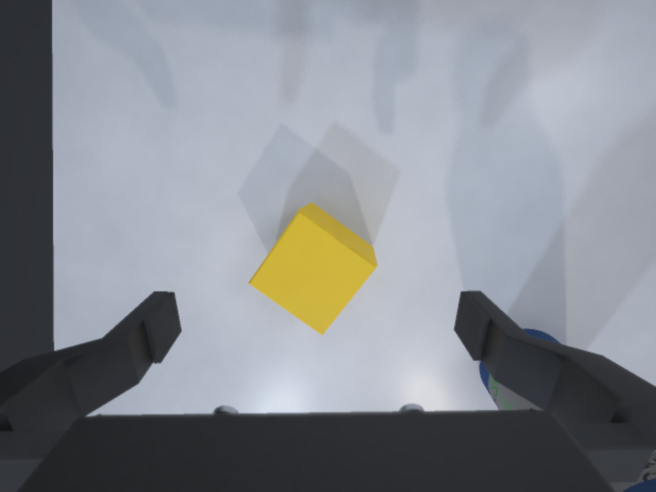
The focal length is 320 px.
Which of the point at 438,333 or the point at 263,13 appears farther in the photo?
the point at 438,333

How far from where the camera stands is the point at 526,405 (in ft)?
0.51

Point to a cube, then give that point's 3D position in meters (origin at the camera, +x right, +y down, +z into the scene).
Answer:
(315, 268), at (-0.006, 0.011, 0.156)

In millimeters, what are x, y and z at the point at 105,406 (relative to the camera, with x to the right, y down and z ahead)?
(-167, 120, 241)

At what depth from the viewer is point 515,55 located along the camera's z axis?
17.0 cm

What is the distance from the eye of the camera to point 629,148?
0.572 feet

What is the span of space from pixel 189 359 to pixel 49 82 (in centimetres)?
114.8

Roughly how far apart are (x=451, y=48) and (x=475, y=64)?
15 mm

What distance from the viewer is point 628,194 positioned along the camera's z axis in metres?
0.18

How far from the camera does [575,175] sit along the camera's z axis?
180mm

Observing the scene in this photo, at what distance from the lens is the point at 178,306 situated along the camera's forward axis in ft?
0.72

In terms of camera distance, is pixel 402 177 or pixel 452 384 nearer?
pixel 402 177

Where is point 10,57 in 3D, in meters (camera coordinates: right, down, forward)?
(-0.918, -0.544, 0.931)

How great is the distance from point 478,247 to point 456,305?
3.9 centimetres

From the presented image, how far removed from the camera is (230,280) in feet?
0.69

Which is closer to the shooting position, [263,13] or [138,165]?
[263,13]

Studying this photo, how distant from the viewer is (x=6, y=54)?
930 millimetres

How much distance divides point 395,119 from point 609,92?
0.11m
